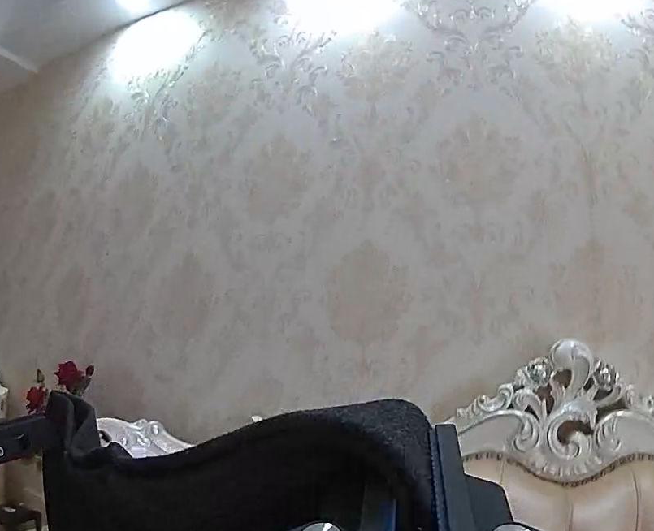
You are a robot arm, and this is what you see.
If I'm looking through this camera, how far away is the surface at (16, 230)? A rough figure will do. around 178 cm
Given the surface at (10, 53) and the surface at (262, 117), return the one farther from the camera. the surface at (10, 53)
The surface at (396, 48) is less than 200 cm from camera, true? Yes or no? yes
Camera distance of the surface at (306, 141)? A rough figure will do. around 126 cm
How far does the camera sit from the surface at (92, 334)? A rough figure will do. around 149 cm
How much distance lies between the surface at (92, 334) and the surface at (262, 117), point to point? A rough figure will do. around 86 cm
How much distance separates the camera from the surface at (51, 20)? A rough figure will do. around 161 cm
